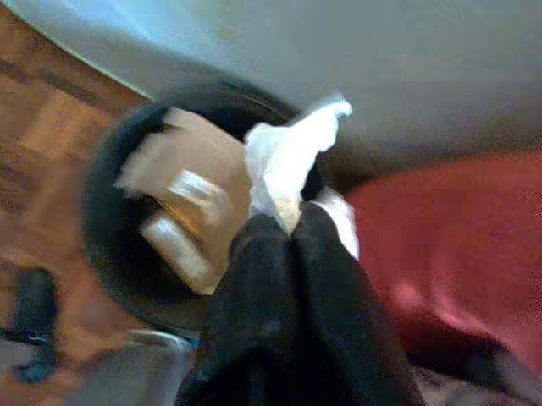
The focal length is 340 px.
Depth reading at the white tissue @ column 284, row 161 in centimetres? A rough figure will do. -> About 9 centimeters.
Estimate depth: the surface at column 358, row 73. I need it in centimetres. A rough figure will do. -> About 29 centimeters.
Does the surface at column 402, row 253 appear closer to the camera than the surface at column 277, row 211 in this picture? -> No.
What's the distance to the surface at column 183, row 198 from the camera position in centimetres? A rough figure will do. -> About 49 centimeters.
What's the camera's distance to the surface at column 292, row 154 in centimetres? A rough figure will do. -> About 10 centimeters.
